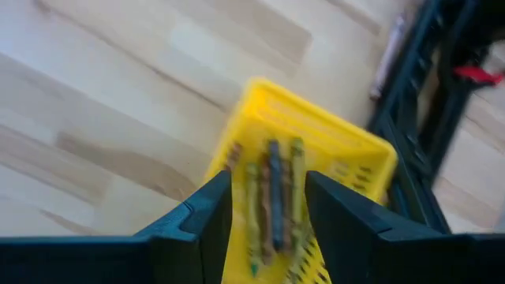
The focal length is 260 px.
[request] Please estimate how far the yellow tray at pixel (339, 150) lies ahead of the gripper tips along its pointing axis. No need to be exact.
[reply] 4 in.
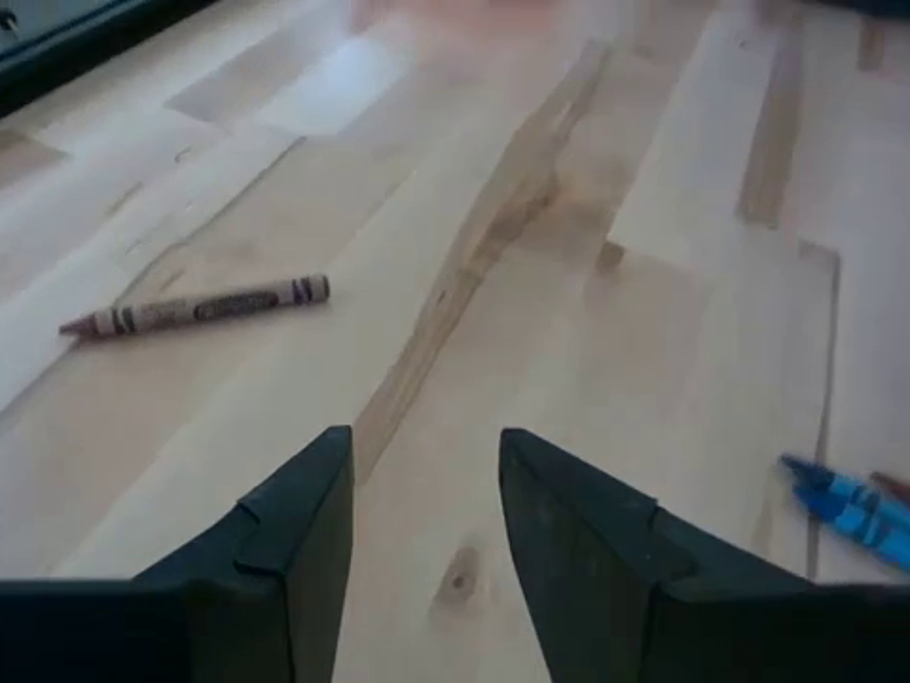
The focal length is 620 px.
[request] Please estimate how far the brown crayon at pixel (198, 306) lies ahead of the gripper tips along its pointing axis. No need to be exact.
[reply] 4 in.
